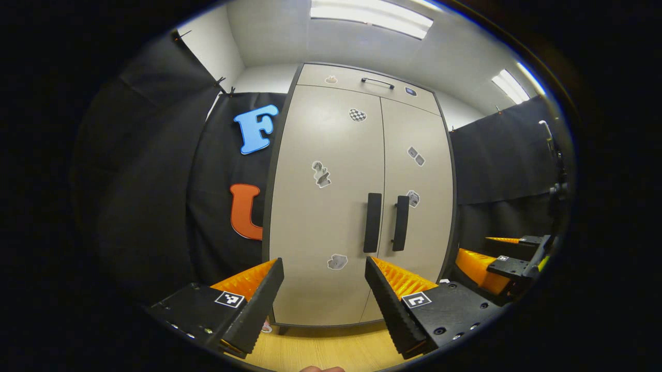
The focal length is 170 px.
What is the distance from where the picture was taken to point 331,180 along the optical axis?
342 mm

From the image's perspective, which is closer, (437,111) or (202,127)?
(437,111)

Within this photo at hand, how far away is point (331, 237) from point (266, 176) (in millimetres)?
593

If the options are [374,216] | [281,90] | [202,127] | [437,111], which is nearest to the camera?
[374,216]

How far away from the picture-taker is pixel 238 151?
766 mm

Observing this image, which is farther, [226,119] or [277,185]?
[226,119]

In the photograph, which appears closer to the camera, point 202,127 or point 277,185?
point 277,185

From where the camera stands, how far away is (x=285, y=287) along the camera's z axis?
30.4 cm

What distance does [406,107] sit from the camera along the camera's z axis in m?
0.41

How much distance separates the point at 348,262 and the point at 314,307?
0.17 metres

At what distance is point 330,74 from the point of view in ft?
1.26

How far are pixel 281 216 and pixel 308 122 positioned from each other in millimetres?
242

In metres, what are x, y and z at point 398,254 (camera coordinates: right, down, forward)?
(0.165, 0.182, 0.347)

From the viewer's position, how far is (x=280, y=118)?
0.34 metres

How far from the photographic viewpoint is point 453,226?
365 mm

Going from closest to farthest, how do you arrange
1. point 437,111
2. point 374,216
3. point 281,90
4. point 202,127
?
point 374,216 < point 437,111 < point 202,127 < point 281,90

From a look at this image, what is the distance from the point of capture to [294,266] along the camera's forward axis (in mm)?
312

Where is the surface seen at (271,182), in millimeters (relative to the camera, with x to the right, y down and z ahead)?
(-119, -14, 321)

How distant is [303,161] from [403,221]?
0.26m

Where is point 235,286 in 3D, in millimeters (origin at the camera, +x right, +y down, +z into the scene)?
(-63, 73, 77)

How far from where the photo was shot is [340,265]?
0.33 m

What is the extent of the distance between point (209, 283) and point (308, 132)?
1.09 metres

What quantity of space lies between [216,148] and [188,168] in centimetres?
20.6
